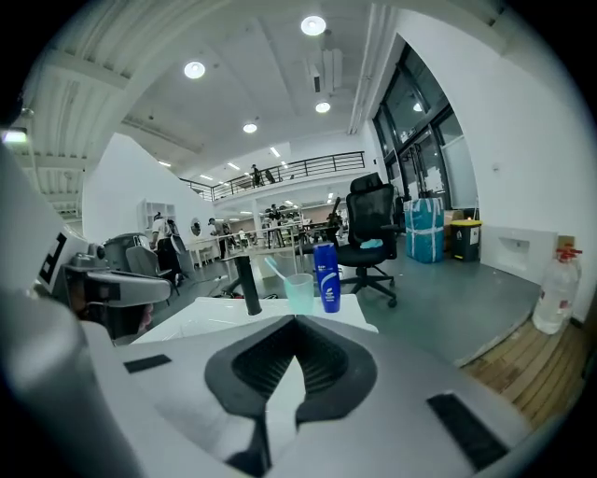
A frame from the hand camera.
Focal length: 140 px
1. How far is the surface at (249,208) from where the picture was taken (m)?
Roughly 6.102 metres from the viewpoint.
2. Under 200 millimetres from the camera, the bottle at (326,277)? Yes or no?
no
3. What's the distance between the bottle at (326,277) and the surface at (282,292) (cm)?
~137.6 centimetres
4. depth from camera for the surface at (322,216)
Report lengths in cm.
That's 682.6 centimetres.
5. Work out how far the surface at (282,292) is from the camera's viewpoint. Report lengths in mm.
1587 millimetres.
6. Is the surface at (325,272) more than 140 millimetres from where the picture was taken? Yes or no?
yes
